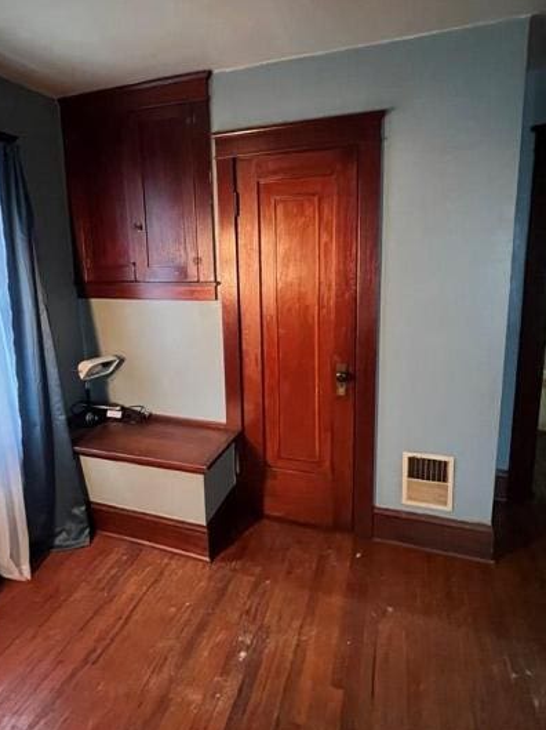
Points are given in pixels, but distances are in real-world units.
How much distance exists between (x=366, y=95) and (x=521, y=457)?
217 centimetres

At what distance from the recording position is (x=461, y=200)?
1.80m

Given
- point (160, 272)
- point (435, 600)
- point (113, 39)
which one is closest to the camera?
point (113, 39)

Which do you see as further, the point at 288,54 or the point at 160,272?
the point at 160,272

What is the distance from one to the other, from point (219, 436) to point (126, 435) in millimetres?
542

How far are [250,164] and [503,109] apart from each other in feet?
3.66

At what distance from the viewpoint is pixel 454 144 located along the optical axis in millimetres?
1754

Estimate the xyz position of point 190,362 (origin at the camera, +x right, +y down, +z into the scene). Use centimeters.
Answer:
(-49, -3, 242)

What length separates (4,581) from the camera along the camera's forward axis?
2028mm

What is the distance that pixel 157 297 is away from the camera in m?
2.36

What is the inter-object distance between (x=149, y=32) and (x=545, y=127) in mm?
1994

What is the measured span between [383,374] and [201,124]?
158 centimetres

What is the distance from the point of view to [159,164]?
2.14 meters

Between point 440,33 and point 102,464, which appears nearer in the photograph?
point 440,33

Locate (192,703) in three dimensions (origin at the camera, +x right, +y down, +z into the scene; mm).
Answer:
(-285, 1141, 1521)

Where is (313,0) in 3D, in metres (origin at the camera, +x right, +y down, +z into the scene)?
(0.15, -1.33, 1.41)

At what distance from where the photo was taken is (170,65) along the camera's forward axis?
1871 mm

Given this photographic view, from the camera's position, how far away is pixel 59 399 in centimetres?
215

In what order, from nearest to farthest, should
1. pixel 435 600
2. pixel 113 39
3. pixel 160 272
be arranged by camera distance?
pixel 113 39
pixel 435 600
pixel 160 272

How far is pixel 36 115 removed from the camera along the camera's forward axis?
2108 mm

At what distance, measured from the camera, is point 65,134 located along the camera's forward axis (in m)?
2.26

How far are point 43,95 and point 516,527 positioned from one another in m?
3.54

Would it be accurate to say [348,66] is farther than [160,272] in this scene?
No
